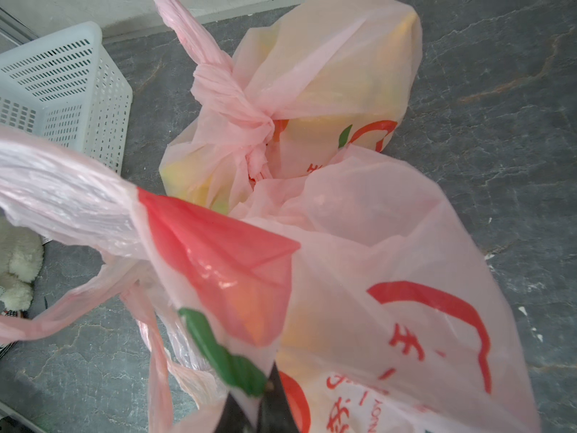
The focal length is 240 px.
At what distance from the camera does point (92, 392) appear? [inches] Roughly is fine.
Maybe 14 in.

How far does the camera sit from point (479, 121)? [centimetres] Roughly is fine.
Approximately 30 cm.

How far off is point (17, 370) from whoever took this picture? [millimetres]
I'd estimate 399 mm.

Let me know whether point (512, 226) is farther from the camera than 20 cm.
yes

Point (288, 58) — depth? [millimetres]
190 mm or so.

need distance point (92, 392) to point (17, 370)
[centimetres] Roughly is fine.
roughly 20 cm

